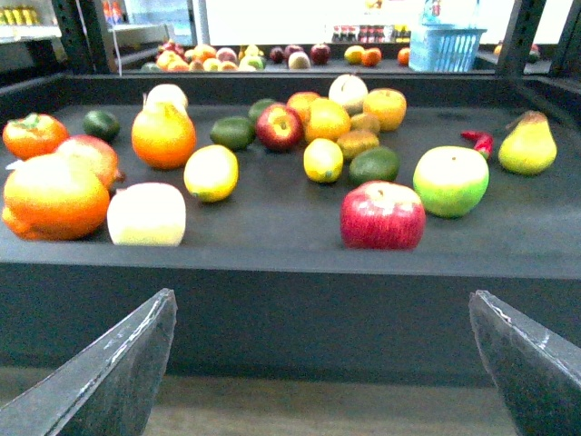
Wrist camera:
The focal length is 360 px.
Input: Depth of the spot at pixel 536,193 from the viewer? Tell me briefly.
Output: About 0.500 metres from the camera.
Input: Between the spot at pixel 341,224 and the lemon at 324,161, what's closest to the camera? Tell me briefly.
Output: Closer: the spot at pixel 341,224
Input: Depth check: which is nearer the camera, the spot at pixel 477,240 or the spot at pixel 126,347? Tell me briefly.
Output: The spot at pixel 126,347, I think.
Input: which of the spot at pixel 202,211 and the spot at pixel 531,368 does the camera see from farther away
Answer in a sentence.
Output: That's the spot at pixel 202,211.
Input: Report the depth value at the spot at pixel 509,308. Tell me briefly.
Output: 0.087 metres from the camera.
